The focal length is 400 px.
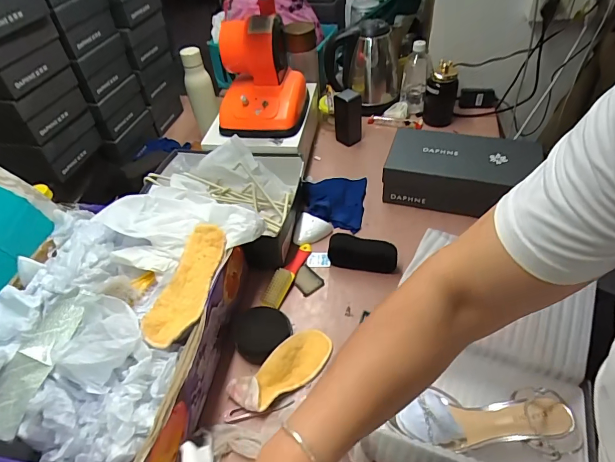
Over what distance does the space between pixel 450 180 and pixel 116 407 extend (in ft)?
2.183

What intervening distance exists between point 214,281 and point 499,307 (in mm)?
384

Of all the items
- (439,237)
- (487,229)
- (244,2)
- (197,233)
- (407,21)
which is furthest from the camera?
(407,21)

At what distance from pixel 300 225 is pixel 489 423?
0.459 m

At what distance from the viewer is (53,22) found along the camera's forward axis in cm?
73.2

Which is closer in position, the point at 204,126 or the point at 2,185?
the point at 2,185

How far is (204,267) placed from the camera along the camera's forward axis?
589mm

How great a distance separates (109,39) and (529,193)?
954 mm

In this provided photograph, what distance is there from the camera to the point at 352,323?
2.223ft

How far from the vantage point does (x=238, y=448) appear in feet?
1.771

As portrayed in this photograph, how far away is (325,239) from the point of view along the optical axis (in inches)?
31.38

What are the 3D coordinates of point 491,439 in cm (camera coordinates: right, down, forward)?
(22.9, 25.9, 49.1)

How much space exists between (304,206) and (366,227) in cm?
13.9

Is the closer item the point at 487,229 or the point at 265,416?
the point at 487,229

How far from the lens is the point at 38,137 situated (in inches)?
30.12

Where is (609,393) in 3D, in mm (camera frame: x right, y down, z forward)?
(310, 167, 406)

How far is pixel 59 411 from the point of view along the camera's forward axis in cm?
46.2

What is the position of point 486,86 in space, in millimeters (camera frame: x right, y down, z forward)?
(489, -395, 1078)

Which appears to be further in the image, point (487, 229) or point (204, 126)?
point (204, 126)

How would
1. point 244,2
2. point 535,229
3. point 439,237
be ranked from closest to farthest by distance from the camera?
point 535,229 → point 439,237 → point 244,2

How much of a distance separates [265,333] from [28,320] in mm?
330

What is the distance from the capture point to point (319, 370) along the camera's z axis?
62.2 centimetres

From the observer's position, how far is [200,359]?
55.6cm
